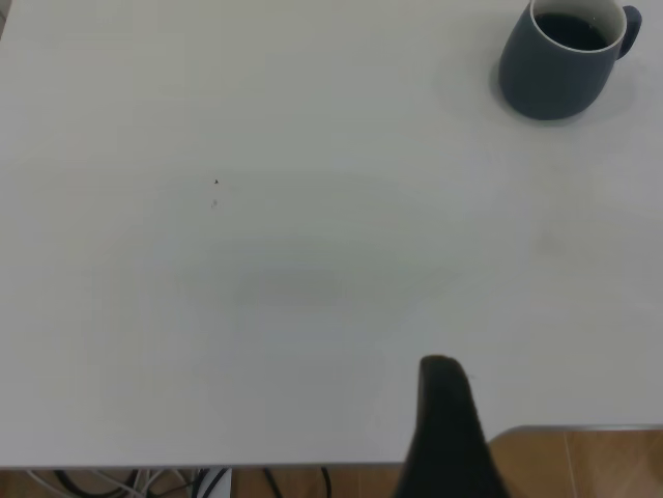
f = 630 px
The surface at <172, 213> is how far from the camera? Approximately 0.547 meters.
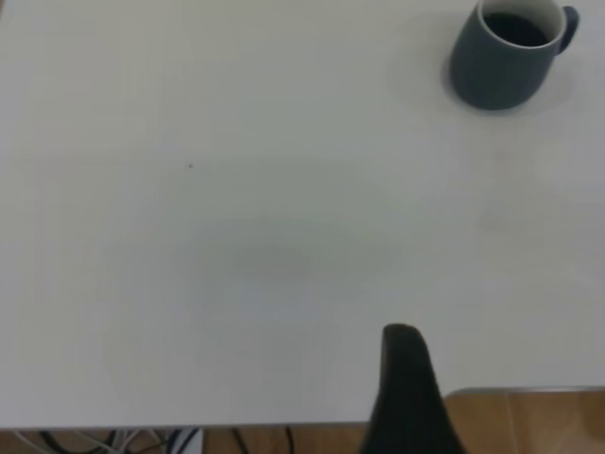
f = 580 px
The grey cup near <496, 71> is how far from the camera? Approximately 0.538 meters.
